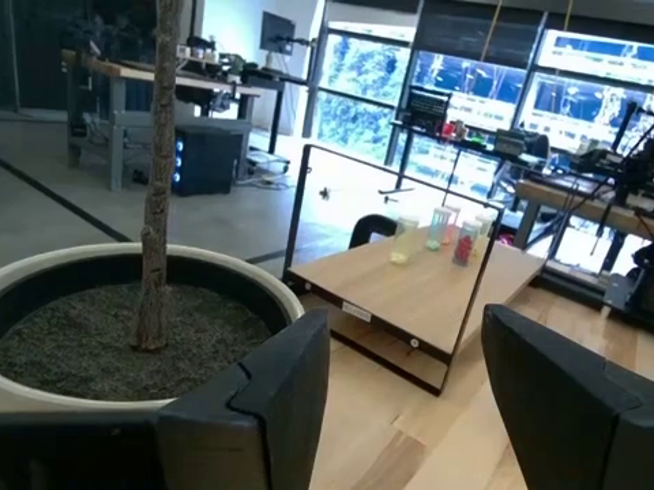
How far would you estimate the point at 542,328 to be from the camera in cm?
8.5

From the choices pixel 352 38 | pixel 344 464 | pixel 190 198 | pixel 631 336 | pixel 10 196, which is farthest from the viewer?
pixel 352 38

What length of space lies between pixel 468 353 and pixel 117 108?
126.79 inches

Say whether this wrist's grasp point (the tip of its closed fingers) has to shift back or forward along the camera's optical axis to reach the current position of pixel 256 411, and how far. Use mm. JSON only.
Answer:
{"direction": "back", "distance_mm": 49}

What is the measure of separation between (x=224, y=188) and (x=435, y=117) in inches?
77.58

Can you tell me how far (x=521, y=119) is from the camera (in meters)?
3.907

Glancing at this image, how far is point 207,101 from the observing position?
138.16 inches

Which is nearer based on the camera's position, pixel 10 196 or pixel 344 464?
pixel 344 464

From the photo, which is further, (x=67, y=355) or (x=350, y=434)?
(x=350, y=434)

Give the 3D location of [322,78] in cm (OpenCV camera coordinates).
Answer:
(-4.0, -176.1, 468.9)

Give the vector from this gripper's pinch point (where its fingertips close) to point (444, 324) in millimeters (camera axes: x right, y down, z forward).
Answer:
(94, 57, 308)

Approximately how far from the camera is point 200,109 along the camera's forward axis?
3.566 m

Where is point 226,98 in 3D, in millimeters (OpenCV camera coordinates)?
(-777, -1150, 3549)

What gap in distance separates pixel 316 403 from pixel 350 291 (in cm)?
36.1

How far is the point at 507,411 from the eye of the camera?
0.087 metres

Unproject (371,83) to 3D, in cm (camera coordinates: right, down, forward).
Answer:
(45.6, -163.4, 445.3)

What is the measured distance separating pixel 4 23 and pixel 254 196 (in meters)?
2.457

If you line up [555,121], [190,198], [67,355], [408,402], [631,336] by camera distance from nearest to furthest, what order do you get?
[67,355]
[408,402]
[631,336]
[190,198]
[555,121]

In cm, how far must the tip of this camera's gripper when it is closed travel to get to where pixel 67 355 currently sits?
14.3

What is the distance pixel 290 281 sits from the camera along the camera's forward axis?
0.465 meters

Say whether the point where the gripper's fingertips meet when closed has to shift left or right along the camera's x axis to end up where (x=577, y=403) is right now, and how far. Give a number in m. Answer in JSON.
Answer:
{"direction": "right", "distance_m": 0.018}

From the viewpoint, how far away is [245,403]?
2.41 inches

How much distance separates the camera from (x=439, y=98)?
12.844 ft

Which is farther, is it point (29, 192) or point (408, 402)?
point (29, 192)

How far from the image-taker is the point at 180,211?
2986 mm

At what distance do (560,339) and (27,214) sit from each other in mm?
2984

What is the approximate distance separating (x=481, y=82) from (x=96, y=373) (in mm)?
4379
